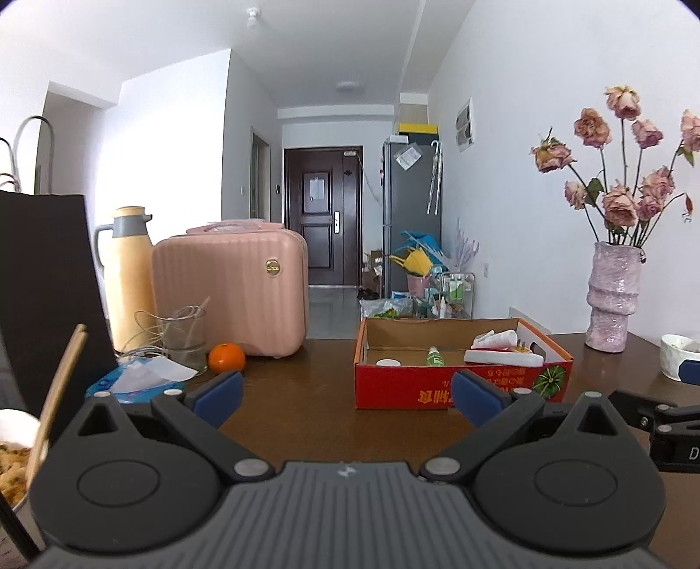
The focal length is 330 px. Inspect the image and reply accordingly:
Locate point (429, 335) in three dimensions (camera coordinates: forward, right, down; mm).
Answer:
(618, 157, 85)

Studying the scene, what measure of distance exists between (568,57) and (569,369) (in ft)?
3.827

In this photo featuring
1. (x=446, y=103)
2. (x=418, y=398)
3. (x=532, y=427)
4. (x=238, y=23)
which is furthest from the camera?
(x=446, y=103)

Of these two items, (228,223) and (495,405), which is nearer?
(495,405)

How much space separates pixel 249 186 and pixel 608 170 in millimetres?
3288

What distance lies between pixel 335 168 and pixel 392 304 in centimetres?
261.1

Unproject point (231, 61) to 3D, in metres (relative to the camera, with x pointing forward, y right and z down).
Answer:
(2.324, -1.072, -2.112)

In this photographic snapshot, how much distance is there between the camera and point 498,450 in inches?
2.56

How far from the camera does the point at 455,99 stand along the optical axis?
223.4 cm

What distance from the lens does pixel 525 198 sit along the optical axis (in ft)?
4.394

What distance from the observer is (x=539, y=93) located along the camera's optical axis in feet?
3.438

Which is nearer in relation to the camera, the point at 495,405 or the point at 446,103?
the point at 495,405

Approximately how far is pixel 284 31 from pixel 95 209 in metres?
2.533

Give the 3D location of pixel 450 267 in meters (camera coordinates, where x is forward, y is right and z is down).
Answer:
(2.333, 0.752, -0.179)

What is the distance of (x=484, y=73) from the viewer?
1.576 metres

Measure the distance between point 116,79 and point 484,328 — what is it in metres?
3.868

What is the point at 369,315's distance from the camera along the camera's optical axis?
2790mm

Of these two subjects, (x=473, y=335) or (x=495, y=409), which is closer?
(x=495, y=409)

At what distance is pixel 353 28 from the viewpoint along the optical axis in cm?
205.8

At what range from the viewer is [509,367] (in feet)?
1.282

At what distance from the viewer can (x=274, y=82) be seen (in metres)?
3.168

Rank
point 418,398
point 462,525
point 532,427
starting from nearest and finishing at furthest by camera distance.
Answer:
point 462,525
point 532,427
point 418,398

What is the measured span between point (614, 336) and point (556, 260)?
0.662 meters
